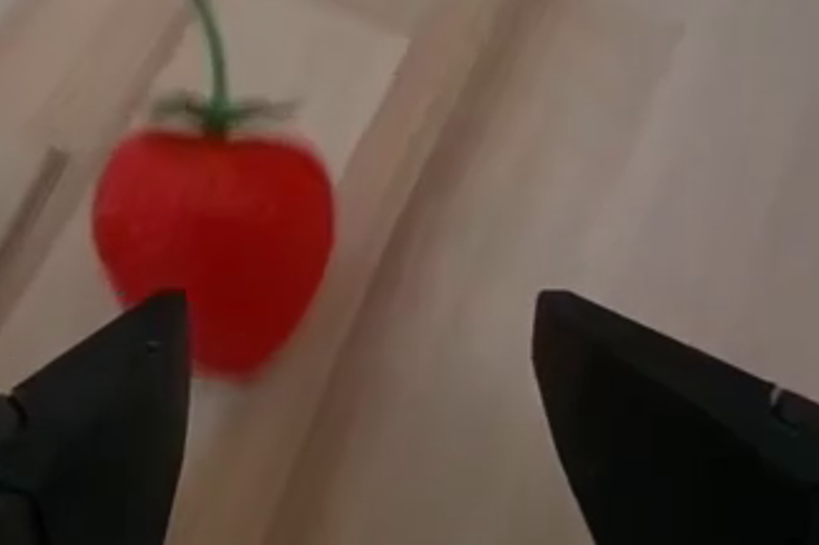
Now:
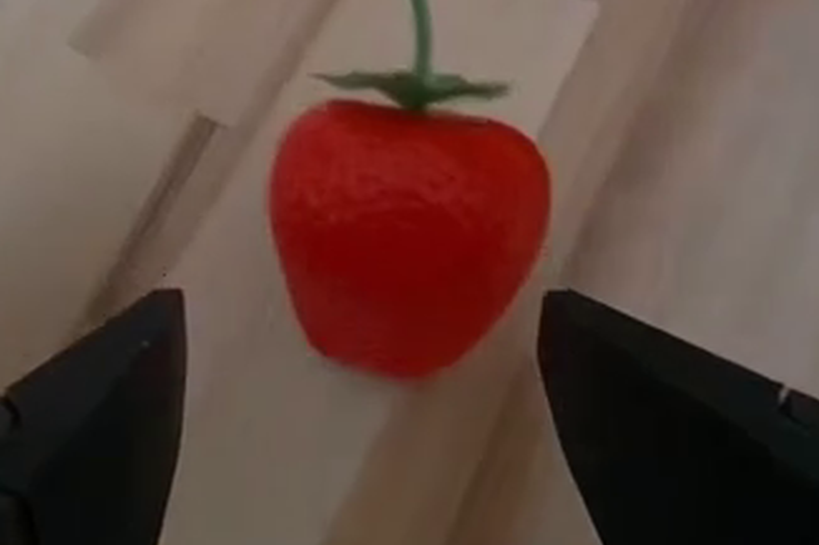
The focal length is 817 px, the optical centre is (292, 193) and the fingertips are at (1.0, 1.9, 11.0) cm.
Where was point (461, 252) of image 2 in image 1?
[261, 259]
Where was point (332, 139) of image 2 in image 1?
[146, 164]
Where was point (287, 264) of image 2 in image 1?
[113, 278]
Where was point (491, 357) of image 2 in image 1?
[311, 353]
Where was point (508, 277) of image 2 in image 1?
[298, 275]
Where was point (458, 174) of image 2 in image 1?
[254, 190]
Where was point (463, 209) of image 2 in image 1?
[260, 221]
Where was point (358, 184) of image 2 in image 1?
[170, 203]
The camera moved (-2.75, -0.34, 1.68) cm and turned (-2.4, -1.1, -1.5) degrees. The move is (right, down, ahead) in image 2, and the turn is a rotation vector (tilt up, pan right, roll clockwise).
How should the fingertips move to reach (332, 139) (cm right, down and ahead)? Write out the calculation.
Match in image 1: (146, 164)
Lens distortion: small
With the camera's turn undone = (146, 164) rotated by (2.4, 1.1, 1.5) degrees = (163, 126)
Shift in x = 163 - 332 = -169 px
Pixels from centre = 163 - 292 = -129 px
Depth = (focal length * move right - pixels from centre * move ahead) / shift = (817 * (-2.75) - (-129) * 1.68) / (-169) = (-2246.75 - (-216.72)) / (-169) = -2030.03 / (-169) = 12.0 cm
Right of the camera = (x - centre x) * depth / focal length = (332 - 292) * 12.0 / 817 = 0.6 cm
Down from the camera = (y - centre y) * depth / focal length = (139 - 193) * 12.0 / 817 = -0.8 cm
Offset = (right, down, depth) - fingertips = (0.6, -0.8, 12.0) - (1.0, 1.9, 11.0) = (-0.4, -2.7, 1.0) cm
Is that point where the fingertips would close? no
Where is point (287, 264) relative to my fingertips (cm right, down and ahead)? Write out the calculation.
Match in image 1: (113, 278)
Lens distortion: small
With the camera's turn undone = (113, 278) rotated by (2.4, 1.1, 1.5) degrees = (128, 239)
Shift in x = 128 - 287 = -159 px
Pixels from centre = 128 - 292 = -164 px
Depth = (focal length * move right - pixels from centre * move ahead) / shift = (817 * (-2.75) - (-164) * 1.68) / (-159) = (-2246.75 - (-275.52)) / (-159) = -1971.23 / (-159) = 12.4 cm
Right of the camera = (x - centre x) * depth / focal length = (287 - 292) * 12.4 / 817 = -0.1 cm
Down from the camera = (y - centre y) * depth / focal length = (264 - 193) * 12.4 / 817 = 1.1 cm
Offset = (right, down, depth) - fingertips = (-0.1, 1.1, 12.4) - (1.0, 1.9, 11.0) = (-1.1, -0.8, 1.4) cm
Is that point where the fingertips would close? no
